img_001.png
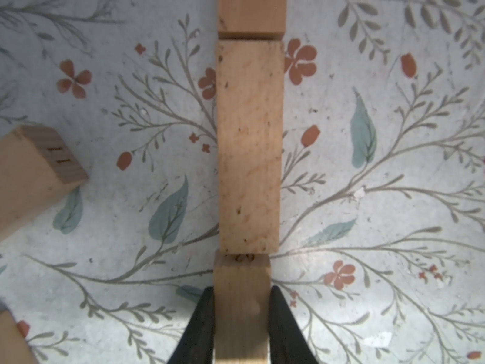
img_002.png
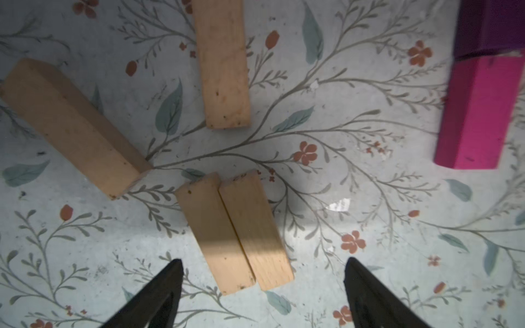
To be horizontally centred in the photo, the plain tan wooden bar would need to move right.
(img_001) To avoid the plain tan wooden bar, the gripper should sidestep right.
